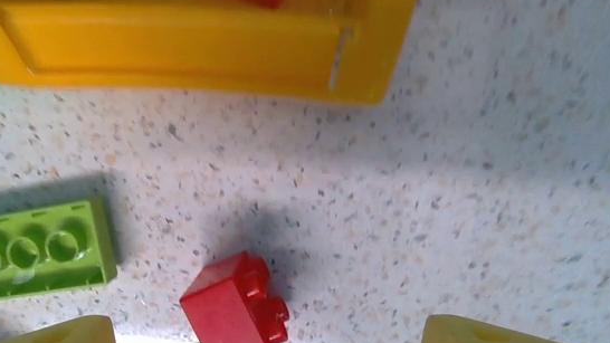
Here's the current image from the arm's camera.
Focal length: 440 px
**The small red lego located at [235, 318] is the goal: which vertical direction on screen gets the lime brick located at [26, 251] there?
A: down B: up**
A

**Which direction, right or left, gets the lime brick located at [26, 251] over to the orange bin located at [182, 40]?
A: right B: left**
A

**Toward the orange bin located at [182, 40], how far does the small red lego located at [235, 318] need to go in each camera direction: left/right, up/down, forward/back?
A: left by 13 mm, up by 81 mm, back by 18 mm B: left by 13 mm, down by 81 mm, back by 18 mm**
A

